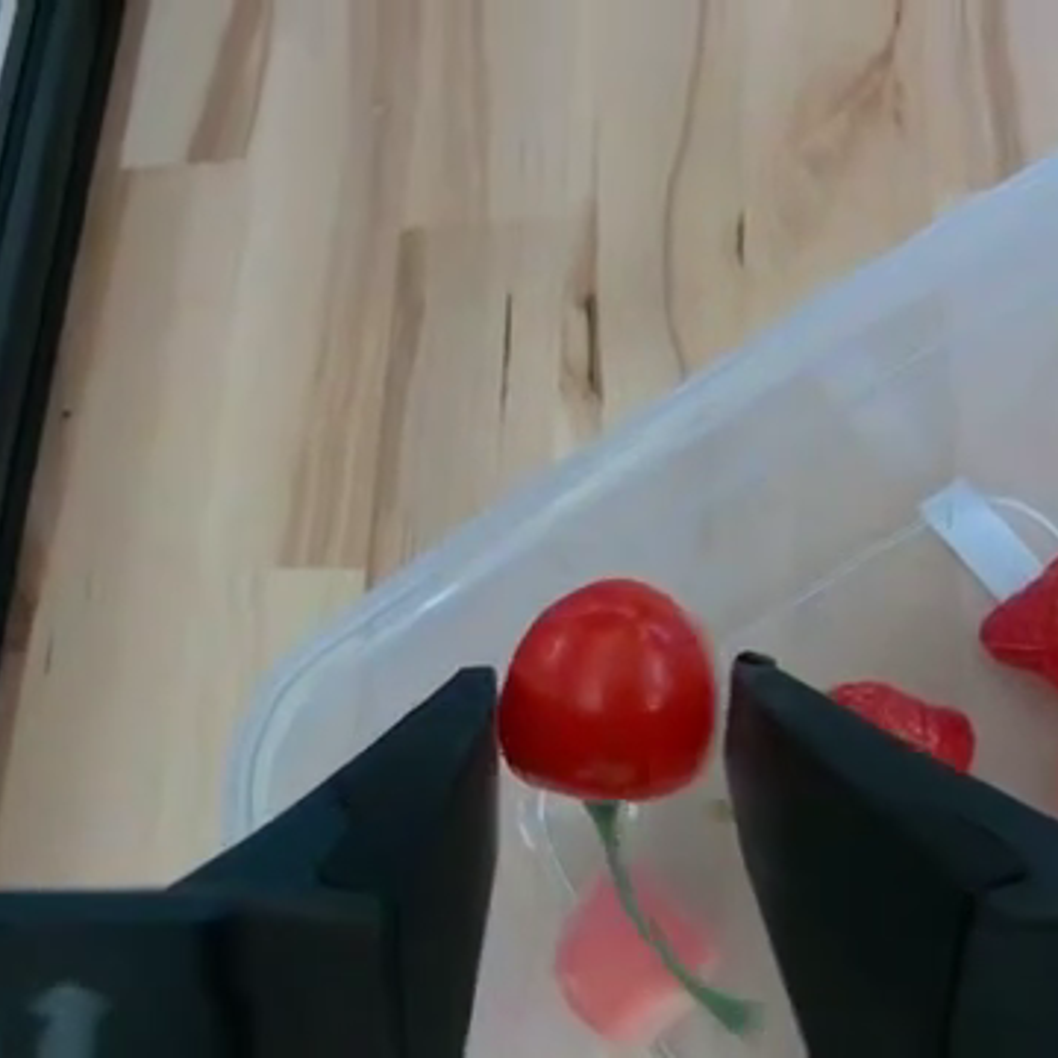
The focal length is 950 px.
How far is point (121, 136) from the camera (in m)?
0.271
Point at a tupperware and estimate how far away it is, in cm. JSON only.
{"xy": [962, 368], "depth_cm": 20.8}
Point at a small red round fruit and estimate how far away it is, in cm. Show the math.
Position in the image: (609, 689)
Opposite edges: (606, 580), (606, 800)
Size in the image = 800 - 580 = 220 px
Actual size: about 2.4 cm
Depth = focal length * actual size / size in the image = 950 * 2.4 / 220 = 10.4 cm
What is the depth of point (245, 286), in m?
0.250
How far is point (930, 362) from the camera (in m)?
0.210
